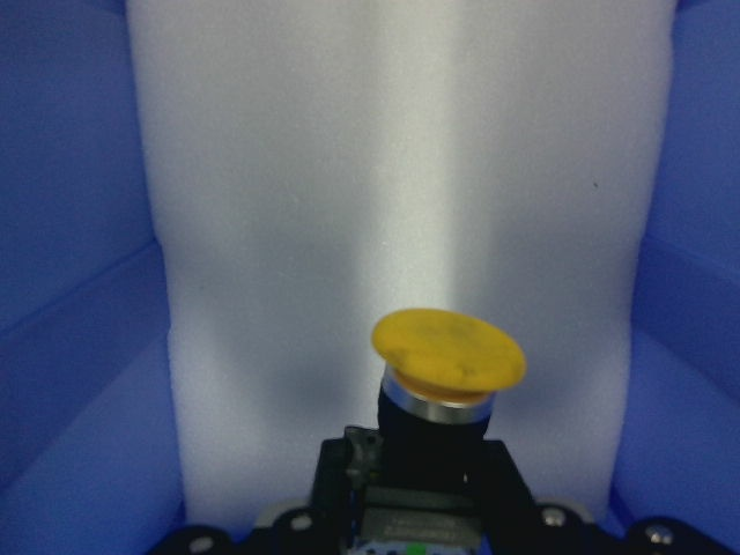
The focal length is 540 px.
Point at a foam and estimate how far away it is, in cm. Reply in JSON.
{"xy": [361, 161], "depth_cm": 18.3}
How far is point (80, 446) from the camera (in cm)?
14.4
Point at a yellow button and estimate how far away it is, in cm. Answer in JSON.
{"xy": [453, 353], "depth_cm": 14.5}
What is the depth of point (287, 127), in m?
0.179
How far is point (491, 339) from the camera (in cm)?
15.3
